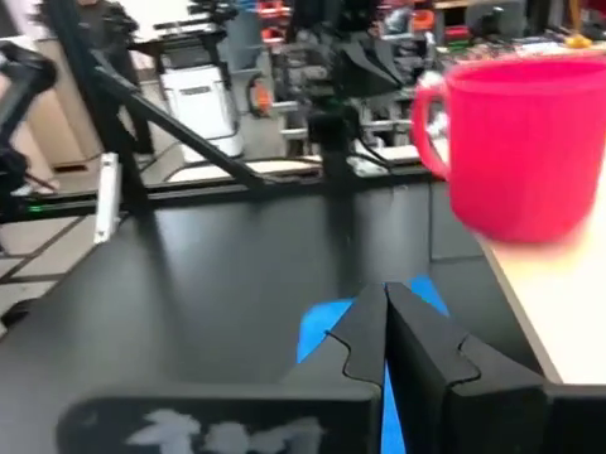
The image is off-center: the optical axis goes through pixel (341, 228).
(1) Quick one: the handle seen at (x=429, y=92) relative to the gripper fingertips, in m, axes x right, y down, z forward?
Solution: (0.047, -0.111, 0.165)
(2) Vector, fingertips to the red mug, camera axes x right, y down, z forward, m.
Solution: (0.075, -0.074, 0.077)
